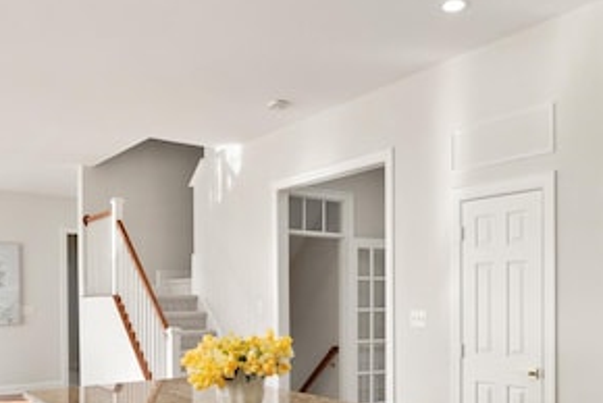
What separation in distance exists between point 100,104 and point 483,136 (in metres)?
3.09

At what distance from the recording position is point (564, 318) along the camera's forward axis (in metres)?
3.59

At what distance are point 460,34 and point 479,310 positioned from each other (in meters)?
1.71

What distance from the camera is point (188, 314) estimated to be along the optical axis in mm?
6826

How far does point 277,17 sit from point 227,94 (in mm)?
1456

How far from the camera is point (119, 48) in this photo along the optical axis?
4332 millimetres

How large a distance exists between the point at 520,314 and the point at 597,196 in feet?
2.69

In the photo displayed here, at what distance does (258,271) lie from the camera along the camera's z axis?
6284 mm

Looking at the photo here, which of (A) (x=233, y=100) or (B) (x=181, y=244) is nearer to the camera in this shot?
(A) (x=233, y=100)

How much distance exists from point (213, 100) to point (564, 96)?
2.74m

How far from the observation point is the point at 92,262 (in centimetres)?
707

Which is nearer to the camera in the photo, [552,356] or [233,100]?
[552,356]

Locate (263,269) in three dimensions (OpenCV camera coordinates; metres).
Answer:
(-0.36, 0.67, 6.23)

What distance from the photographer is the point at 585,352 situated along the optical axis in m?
3.46

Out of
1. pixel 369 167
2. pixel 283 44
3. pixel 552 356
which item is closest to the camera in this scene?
pixel 552 356

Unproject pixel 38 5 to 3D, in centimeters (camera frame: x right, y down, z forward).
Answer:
(-139, -101, 371)

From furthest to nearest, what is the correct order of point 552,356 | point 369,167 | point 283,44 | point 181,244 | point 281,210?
point 181,244
point 281,210
point 369,167
point 283,44
point 552,356

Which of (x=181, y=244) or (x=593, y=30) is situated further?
(x=181, y=244)

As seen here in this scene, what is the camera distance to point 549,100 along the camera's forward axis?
3853 millimetres

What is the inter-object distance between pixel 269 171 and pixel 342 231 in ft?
3.62

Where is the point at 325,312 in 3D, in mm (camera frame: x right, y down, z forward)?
(275, 1260, 7144)

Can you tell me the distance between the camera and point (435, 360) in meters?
4.36

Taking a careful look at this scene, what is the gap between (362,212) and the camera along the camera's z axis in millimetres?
7053
